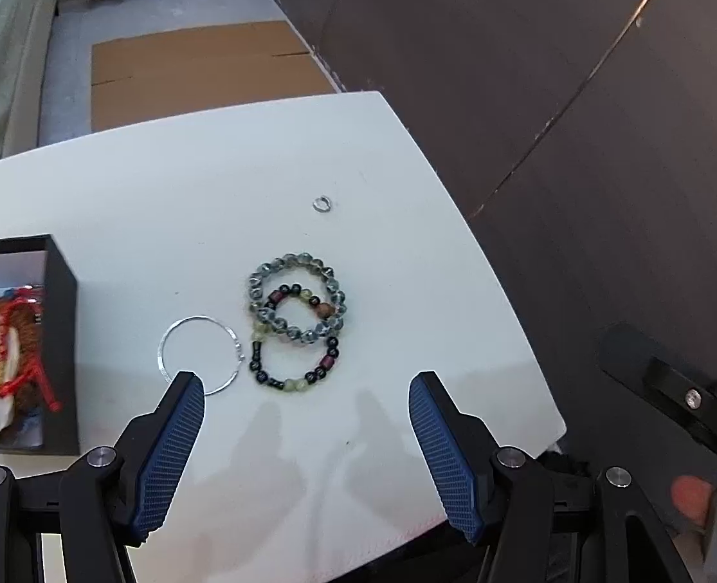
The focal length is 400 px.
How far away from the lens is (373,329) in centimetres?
26.6

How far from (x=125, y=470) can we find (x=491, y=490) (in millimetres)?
76

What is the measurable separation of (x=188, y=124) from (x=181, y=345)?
0.191m

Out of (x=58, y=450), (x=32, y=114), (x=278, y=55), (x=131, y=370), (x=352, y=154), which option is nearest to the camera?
(x=58, y=450)

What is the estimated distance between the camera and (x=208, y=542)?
0.178 m

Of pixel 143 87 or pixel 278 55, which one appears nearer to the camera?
pixel 143 87

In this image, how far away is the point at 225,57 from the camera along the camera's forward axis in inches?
38.39

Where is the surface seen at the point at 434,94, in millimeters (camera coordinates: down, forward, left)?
(-408, 752, -171)

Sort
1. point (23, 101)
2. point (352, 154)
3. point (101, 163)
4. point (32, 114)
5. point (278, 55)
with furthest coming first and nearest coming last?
1. point (278, 55)
2. point (32, 114)
3. point (23, 101)
4. point (352, 154)
5. point (101, 163)

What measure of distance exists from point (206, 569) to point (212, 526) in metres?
0.028

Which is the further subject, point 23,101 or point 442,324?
point 23,101

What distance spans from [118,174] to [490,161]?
0.637m

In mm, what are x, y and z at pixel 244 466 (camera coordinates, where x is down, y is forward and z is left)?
(101, 204, 63)

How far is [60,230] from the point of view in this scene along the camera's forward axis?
8.63 inches

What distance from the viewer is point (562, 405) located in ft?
2.232

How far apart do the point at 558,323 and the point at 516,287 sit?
0.114 m

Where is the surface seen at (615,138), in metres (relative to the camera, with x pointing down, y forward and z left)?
(-0.215, 0.461, -0.387)

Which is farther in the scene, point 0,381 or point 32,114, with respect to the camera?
point 32,114

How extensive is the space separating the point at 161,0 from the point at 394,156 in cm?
139.9

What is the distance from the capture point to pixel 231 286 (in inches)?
9.75

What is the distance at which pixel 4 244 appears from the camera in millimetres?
152

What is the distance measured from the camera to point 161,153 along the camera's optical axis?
10.65 inches

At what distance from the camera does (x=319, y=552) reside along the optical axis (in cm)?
19.4
